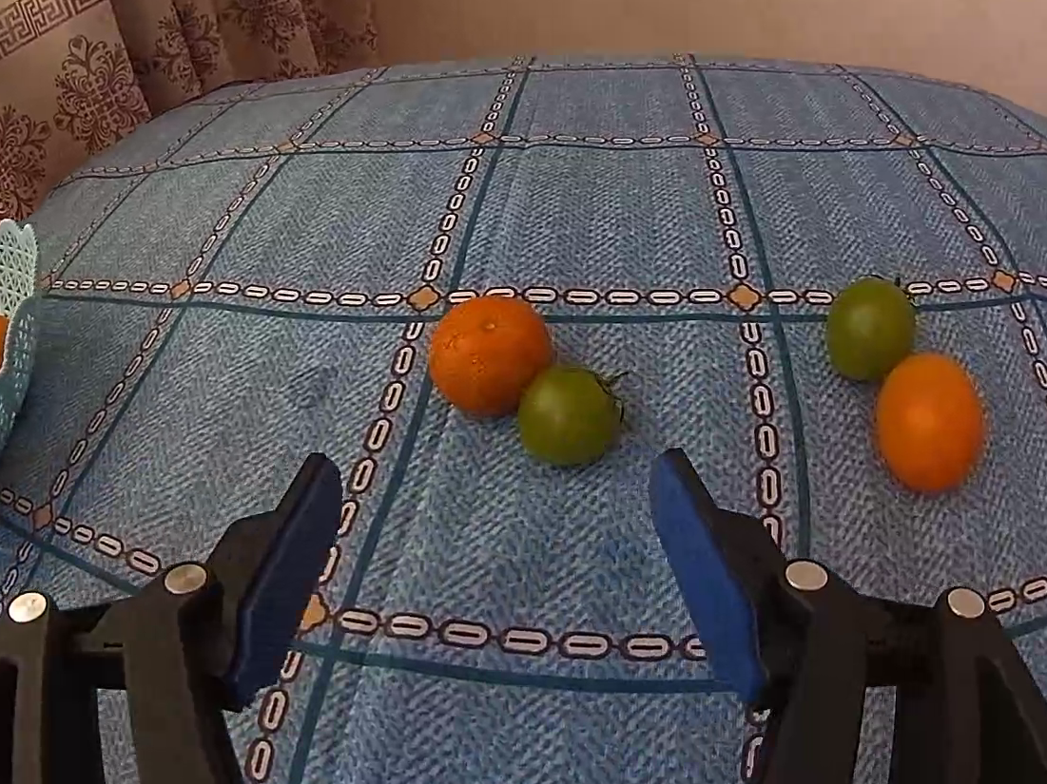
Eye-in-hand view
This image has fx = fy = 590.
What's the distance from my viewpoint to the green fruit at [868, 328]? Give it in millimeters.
about 160 mm
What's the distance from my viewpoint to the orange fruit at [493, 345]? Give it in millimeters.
about 175 mm
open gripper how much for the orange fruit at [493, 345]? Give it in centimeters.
about 3.4 cm
